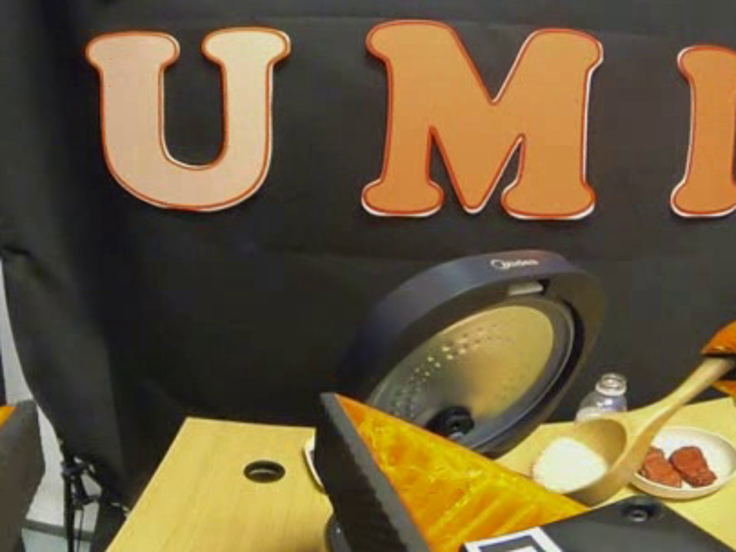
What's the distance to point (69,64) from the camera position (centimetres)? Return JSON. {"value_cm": 83.9}
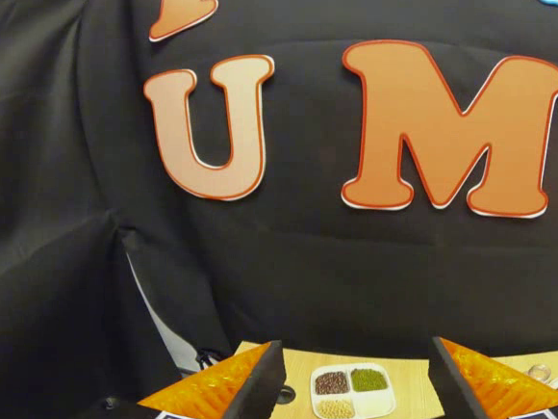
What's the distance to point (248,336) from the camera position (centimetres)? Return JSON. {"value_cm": 83.0}
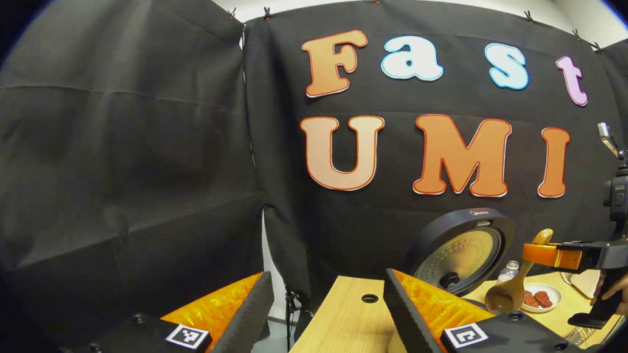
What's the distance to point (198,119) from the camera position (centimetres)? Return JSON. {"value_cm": 74.3}
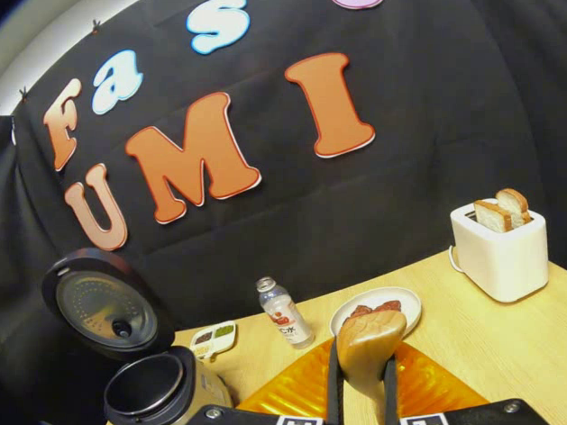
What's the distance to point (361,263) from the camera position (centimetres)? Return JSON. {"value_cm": 74.0}
